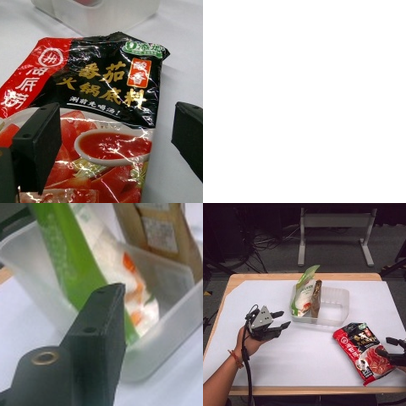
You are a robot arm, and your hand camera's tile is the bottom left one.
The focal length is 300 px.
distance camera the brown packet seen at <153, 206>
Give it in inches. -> About 8 in from the camera.
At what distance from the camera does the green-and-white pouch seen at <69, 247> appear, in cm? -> About 18 cm from the camera.
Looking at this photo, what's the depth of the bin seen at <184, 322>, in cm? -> Estimated at 22 cm.
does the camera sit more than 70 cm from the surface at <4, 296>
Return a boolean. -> False
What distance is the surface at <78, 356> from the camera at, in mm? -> Close to 83 mm.
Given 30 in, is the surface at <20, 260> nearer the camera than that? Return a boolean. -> True
